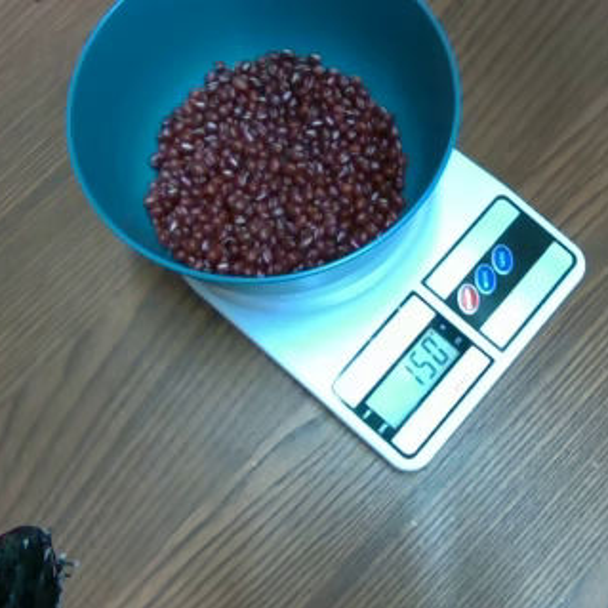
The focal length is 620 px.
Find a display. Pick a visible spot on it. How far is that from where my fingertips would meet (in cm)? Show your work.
Where the fingertips would meet: at (352, 564), depth ≈ 9.5 cm
Display: at (422, 364), depth ≈ 31.5 cm
Forward = object depth - fingertip depth = 31.5 - 9.5 = 22.0 cm
Right of the fingertips ≈ 3.3 cm
Down from the fingertips ≈ -2.4 cm
Distance = √(forward² + right² + down²) = √(22.0² + 3.3² + (-2.4)²) = 22.4 cm
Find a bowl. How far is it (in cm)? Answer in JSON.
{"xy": [159, 39], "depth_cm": 29.6}
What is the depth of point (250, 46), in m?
0.322
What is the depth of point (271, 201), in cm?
30.0
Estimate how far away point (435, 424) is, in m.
0.309
